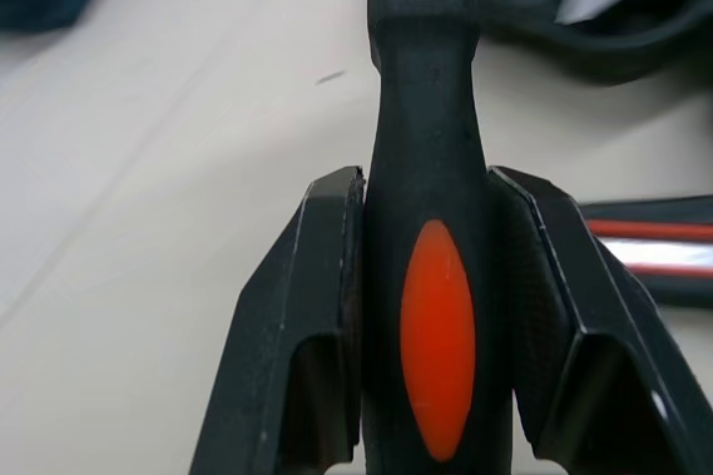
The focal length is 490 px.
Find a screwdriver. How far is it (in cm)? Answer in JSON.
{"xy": [439, 399], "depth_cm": 6.5}
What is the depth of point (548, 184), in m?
0.08
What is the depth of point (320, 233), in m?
0.07
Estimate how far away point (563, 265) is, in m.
0.06
